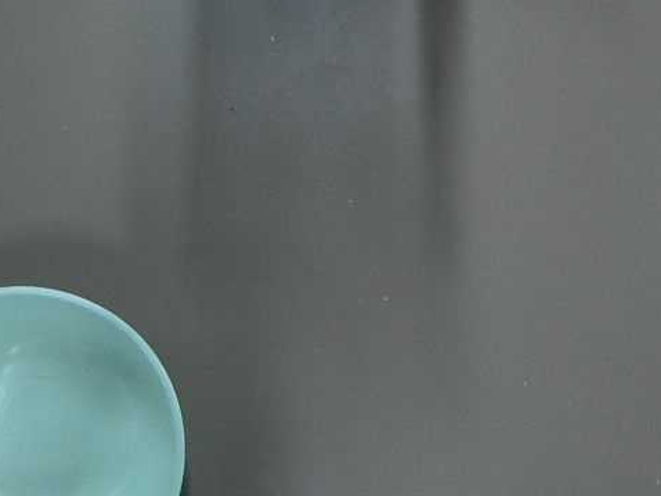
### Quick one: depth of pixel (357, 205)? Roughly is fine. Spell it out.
Thirty-three centimetres

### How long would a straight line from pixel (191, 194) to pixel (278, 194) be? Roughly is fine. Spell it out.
Four centimetres

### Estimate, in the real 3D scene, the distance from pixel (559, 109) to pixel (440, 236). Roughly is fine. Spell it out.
Ten centimetres

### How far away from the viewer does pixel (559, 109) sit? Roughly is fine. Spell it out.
Thirty-four centimetres

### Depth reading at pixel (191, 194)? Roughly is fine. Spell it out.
Thirty-two centimetres

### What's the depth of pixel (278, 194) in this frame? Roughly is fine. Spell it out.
Thirty-three centimetres

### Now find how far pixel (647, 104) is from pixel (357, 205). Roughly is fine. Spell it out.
Seventeen centimetres

